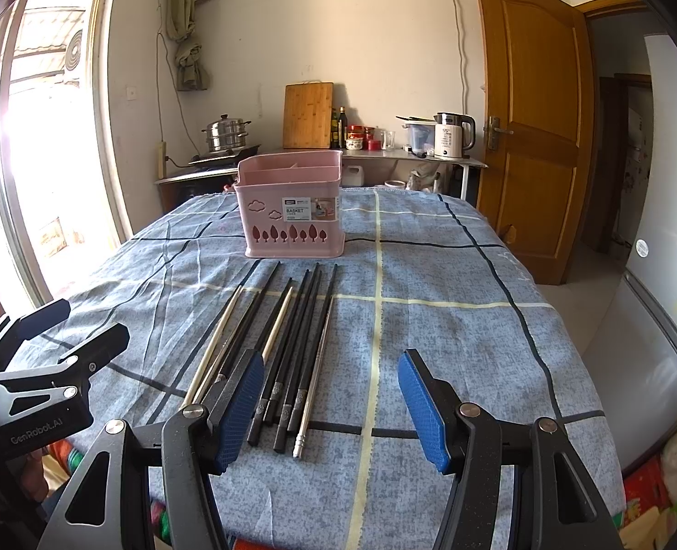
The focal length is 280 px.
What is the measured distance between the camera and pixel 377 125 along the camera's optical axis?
157.1cm

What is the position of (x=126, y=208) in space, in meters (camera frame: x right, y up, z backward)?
(-1.174, 0.384, -1.211)

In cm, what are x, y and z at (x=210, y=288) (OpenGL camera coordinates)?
(-16.2, -1.6, -33.4)

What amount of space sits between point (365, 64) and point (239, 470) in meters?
1.902

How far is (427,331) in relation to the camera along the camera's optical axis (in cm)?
26.3

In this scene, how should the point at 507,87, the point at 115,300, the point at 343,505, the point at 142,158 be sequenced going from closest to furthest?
the point at 343,505
the point at 115,300
the point at 507,87
the point at 142,158

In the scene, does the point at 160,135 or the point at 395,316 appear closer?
the point at 395,316

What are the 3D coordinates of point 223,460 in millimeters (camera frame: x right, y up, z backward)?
(-31, -51, -60)

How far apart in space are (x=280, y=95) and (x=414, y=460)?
6.363ft

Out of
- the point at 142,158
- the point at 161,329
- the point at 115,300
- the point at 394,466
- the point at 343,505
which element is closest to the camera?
the point at 343,505

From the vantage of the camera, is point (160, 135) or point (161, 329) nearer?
point (161, 329)

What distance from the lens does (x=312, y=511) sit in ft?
0.404

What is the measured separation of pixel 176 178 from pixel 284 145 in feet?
2.327

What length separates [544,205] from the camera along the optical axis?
4.298 ft

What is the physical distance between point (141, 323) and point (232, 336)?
0.133 meters

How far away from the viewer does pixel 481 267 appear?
357 millimetres

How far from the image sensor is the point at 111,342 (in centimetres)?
12.1

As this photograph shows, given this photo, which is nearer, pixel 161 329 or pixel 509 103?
pixel 161 329

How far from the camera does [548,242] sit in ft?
4.656

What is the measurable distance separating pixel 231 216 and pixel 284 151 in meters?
1.172

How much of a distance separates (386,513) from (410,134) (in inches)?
65.07

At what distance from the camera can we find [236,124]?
1.403 meters

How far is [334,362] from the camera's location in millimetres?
234
